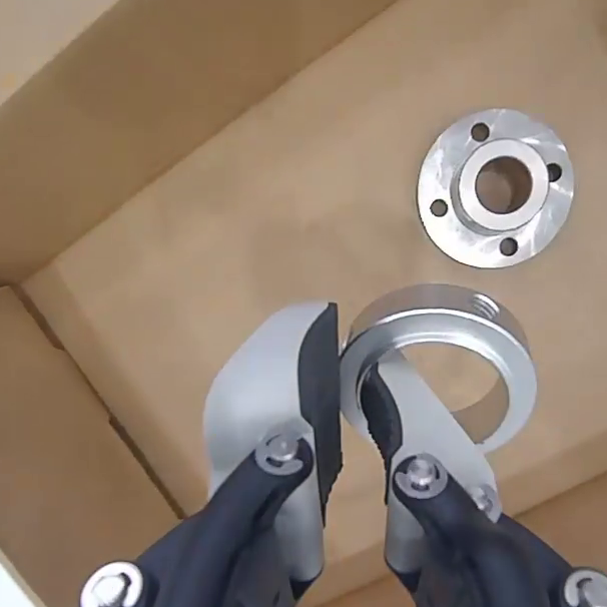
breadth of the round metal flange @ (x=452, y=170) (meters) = 0.056
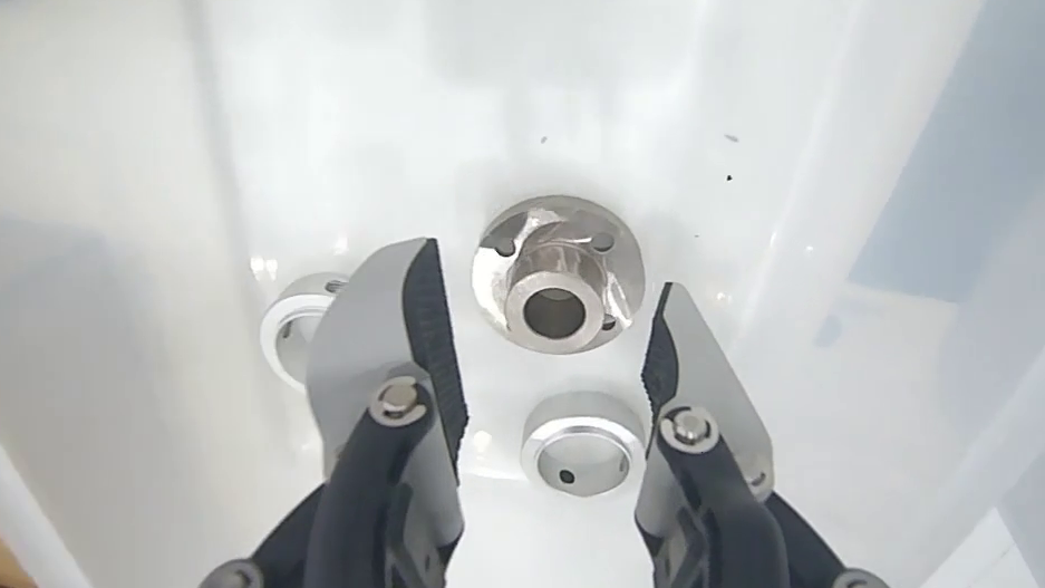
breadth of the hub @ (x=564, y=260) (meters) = 0.054
